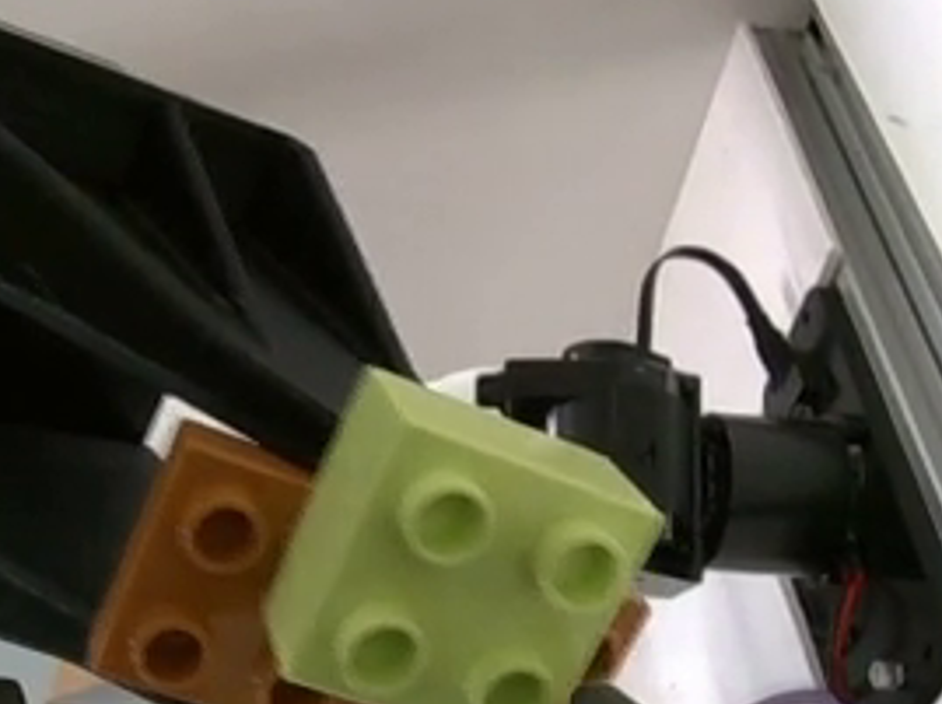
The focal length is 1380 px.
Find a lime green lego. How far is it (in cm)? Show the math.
Position in the image: (467, 548)
Opposite edges: (306, 512), (605, 632)
Span in pixels = √((605 − 306)² + (632 − 512)²) = 322 px
Actual span ≈ 3.5 cm
Distance from the camera = focal length × actual span ÷ span in pixels = 1380 × 3.5 ÷ 322 = 15.0 cm
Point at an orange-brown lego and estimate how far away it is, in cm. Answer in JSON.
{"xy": [180, 628], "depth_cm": 16.0}
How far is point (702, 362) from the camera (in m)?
0.727
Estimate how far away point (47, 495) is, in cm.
19.5
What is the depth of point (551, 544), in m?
0.141
